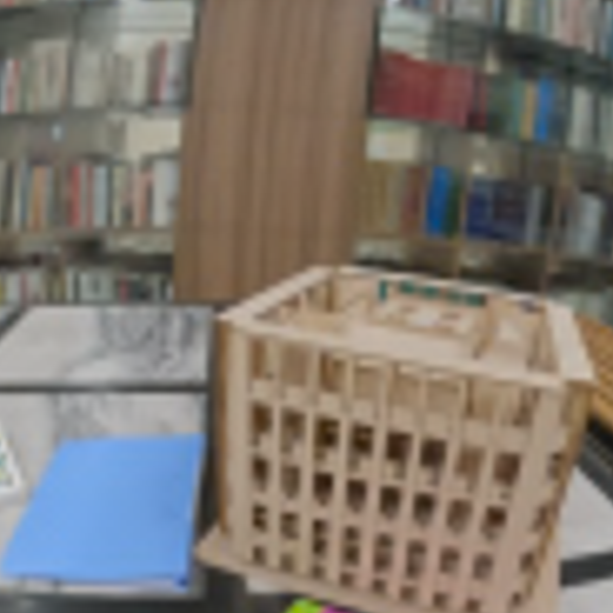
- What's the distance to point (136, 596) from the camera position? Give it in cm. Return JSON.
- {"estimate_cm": 54.3}
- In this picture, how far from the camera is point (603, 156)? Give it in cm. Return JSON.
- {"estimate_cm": 242.5}
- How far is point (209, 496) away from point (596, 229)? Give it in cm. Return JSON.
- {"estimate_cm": 242.0}
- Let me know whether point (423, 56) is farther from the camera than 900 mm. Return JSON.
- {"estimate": true}
